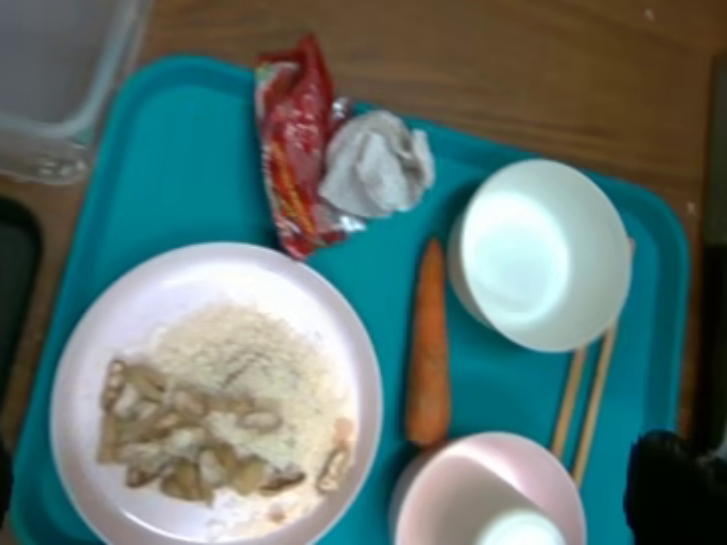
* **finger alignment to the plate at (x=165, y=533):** 8.7 centimetres to the left and 24.2 centimetres down
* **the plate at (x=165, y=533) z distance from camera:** 36.2 centimetres
